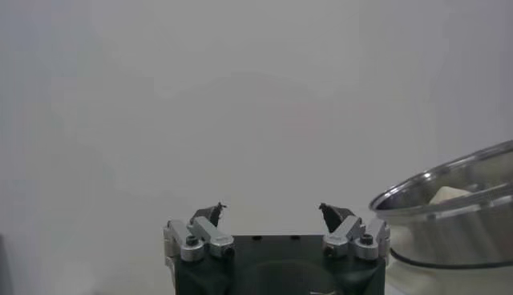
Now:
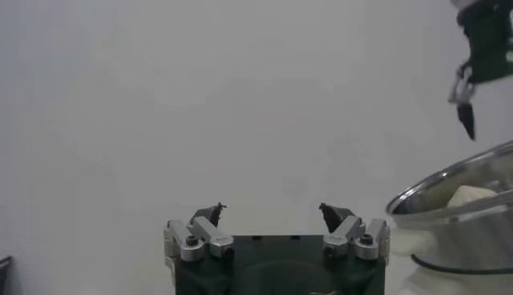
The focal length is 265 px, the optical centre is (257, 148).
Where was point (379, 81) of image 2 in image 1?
[372, 80]
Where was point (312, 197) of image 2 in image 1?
[299, 191]
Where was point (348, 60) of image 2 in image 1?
[343, 58]
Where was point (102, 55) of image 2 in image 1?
[95, 37]
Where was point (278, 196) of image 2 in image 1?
[266, 189]
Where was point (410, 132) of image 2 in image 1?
[399, 133]
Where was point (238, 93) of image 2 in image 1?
[232, 84]
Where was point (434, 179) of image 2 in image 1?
[418, 179]
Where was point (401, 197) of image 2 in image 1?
[385, 194]
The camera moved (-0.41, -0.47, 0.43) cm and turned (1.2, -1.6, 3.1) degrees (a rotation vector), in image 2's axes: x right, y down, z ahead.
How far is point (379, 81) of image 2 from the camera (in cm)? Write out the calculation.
Same point in image 1: (372, 80)
Lens distortion: small
With the camera's turn undone = (372, 80) rotated by (-1.2, 1.6, -3.1) degrees = (377, 79)
Parallax in x = 377 - 379 = -2 px, too small to triangulate
Estimated depth: about 64.2 cm
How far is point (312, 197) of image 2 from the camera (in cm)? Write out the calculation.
Same point in image 1: (299, 191)
Lens distortion: small
With the camera's turn undone = (299, 191) rotated by (-1.2, 1.6, -3.1) degrees = (309, 194)
Parallax in x = 309 - 312 = -3 px, too small to triangulate
Estimated depth: about 61.9 cm
